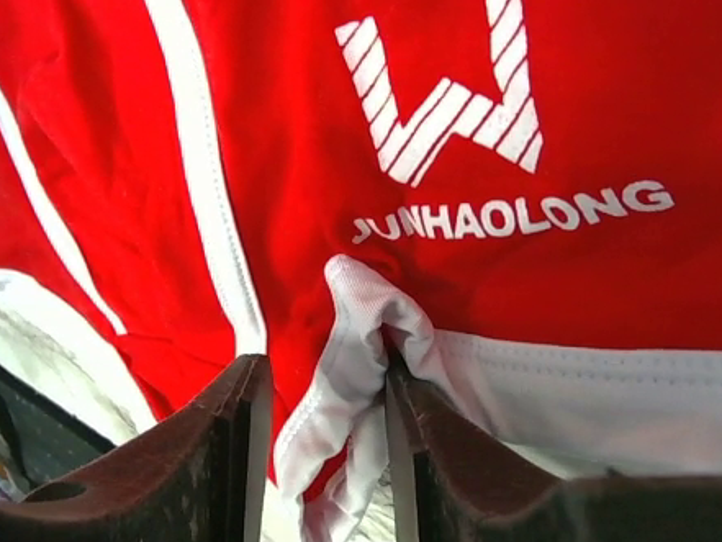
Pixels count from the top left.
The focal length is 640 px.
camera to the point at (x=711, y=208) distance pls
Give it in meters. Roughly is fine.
0.09 meters
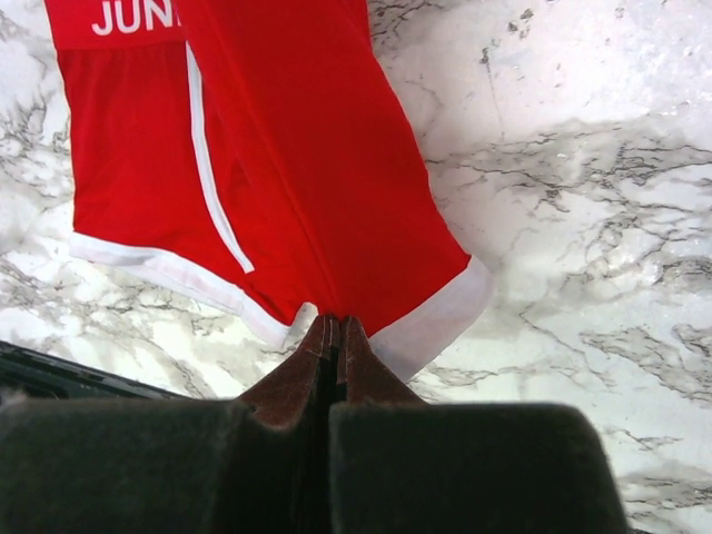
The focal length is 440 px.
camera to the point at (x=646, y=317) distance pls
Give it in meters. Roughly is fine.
0.21 meters
